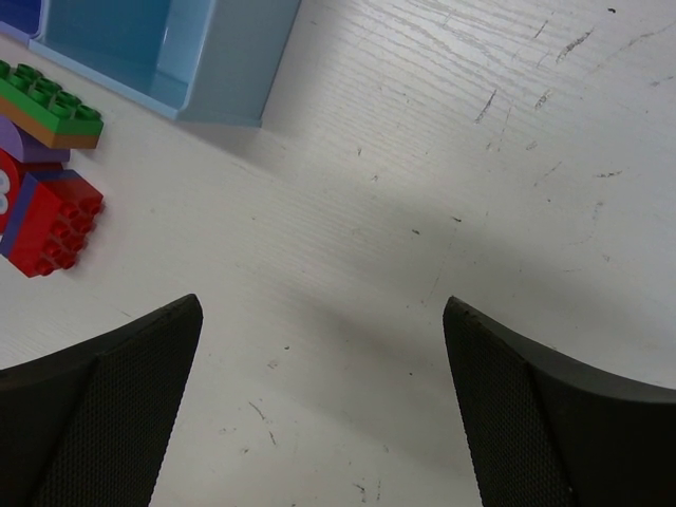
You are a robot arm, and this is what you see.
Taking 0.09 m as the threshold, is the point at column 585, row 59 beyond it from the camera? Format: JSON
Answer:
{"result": true}
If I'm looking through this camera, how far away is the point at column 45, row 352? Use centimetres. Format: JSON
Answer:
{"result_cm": 32.3}
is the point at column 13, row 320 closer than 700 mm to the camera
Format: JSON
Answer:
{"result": true}
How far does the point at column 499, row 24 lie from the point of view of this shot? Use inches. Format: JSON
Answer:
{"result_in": 7.4}
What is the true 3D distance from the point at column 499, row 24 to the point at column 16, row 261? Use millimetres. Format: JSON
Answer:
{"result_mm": 311}
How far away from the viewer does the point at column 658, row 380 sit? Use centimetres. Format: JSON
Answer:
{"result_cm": 20.7}
